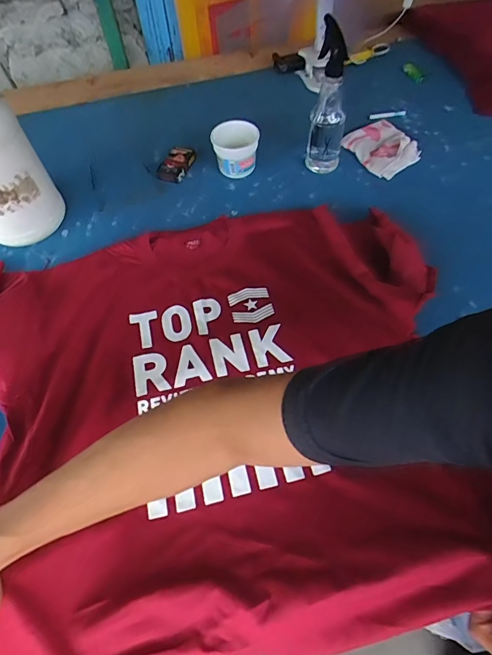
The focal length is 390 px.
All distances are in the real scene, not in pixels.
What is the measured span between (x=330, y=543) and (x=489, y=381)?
0.339 metres

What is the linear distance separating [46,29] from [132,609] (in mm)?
1322

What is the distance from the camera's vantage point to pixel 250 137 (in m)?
0.765

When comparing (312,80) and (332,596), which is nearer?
(332,596)

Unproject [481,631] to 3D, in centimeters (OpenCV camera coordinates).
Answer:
(22.2, 28.6, 37.1)

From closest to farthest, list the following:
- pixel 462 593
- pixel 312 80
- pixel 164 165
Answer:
pixel 462 593
pixel 164 165
pixel 312 80

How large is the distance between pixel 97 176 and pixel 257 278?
0.424 meters

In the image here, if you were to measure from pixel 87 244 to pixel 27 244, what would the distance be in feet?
0.369

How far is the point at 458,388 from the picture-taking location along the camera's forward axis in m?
0.202

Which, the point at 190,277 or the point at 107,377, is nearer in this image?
the point at 107,377

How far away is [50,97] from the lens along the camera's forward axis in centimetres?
103.3

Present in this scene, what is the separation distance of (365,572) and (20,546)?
33.5 centimetres

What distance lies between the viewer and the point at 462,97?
2.893 ft

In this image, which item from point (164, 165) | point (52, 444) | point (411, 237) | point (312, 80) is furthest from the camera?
point (312, 80)

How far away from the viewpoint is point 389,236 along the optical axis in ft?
2.165

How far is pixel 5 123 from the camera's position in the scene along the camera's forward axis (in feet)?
2.011

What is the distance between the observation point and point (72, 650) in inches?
15.72

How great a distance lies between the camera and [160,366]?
601mm

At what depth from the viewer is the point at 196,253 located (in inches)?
27.94

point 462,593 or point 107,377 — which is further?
point 107,377

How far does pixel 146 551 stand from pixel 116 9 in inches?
49.47

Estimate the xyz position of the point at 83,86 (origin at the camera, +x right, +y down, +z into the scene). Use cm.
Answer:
(-42.8, -63.3, 103.5)

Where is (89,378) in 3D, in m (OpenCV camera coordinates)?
(-0.234, 0.077, 0.588)
